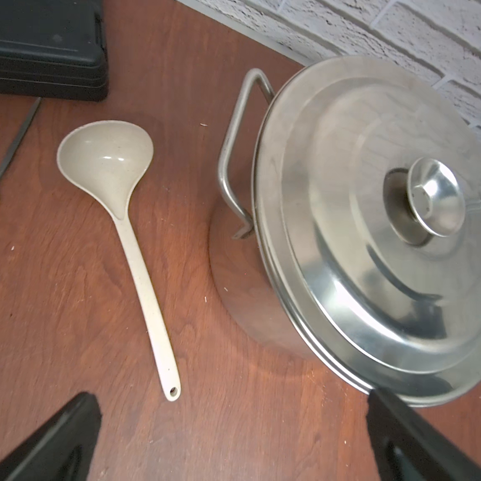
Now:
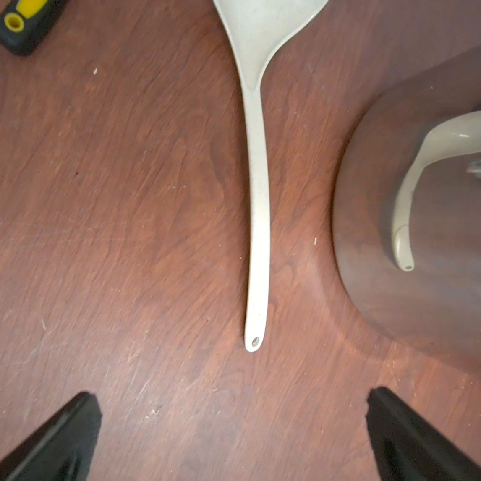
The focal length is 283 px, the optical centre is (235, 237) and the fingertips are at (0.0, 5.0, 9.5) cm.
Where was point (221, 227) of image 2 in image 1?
[125, 315]
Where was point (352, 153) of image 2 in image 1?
[215, 229]
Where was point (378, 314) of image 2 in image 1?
[281, 341]
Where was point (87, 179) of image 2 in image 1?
[18, 316]
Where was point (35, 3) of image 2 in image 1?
out of view
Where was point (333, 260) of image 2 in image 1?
[224, 309]
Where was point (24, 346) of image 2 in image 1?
out of view
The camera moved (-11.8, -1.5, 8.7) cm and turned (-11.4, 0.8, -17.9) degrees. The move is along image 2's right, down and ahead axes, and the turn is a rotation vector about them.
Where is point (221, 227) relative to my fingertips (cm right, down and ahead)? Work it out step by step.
Same point in image 1: (125, 315)
Lens distortion: small
Corrected for the turn = (125, 315) rotated by (11.4, -0.8, 17.9) degrees = (113, 221)
Disparity in x = 113 − 221 = -108 px
Pixels from centre = 113 − 235 = -122 px
Depth = (focal length × move right − pixels from centre × move ahead) ÷ disparity = (283 × (-11.8) − (-122) × 8.7) ÷ (-108) = (-3339.4 − (-1061.4)) ÷ (-108) = -2278 ÷ (-108) = 21.1 cm
Right of the camera = (x − centre x) × depth ÷ focal length = (221 − 235) × 21.1 ÷ 283 = -1.0 cm
Down from the camera = (y − centre y) × depth ÷ focal length = (227 − 237) × 21.1 ÷ 283 = -0.7 cm
From the fingertips = (right, down, depth) − fingertips = (-1.0, -0.7, 21.1) − (0.0, 5.0, 9.5) = (-1.0, -5.7, 11.6) cm
Between the fingers? no
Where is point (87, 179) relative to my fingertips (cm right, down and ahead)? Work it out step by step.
Same point in image 1: (18, 316)
Lens distortion: small
Corrected for the turn = (18, 316) rotated by (11.4, -0.8, 17.9) degrees = (9, 189)
Disparity in x = 9 − 87 = -78 px
Pixels from centre = 9 − 235 = -226 px
Depth = (focal length × move right − pixels from centre × move ahead) ÷ disparity = (283 × (-11.8) − (-226) × 8.7) ÷ (-78) = (-3339.4 − (-1966.2)) ÷ (-78) = -1373.2 ÷ (-78) = 17.6 cm
Right of the camera ≈ -9.2 cm
Down from the camera ≈ -3.4 cm
From the fingertips = (right, down, depth) − fingertips = (-9.2, -3.4, 17.6) − (0.0, 5.0, 9.5) = (-9.2, -8.4, 8.1) cm
Between the fingers? no
